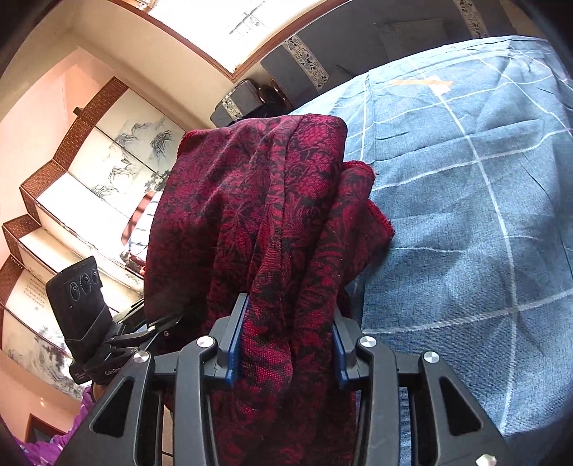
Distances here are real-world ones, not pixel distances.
Operator: What's the straight distance from pixel (314, 230) over to pixel (297, 366)? No need to be exact. Reply in plain English.
Robot: I get 62mm.
Operator: What's the straight distance from pixel (274, 297) over to pixel (289, 242)? No need to be exact. Reply in plain English.
Robot: I get 25mm.
Operator: What's the straight distance from pixel (232, 348) over to pixel (127, 350)? No need to be exact. Reply in plain English.
Robot: I get 108mm.
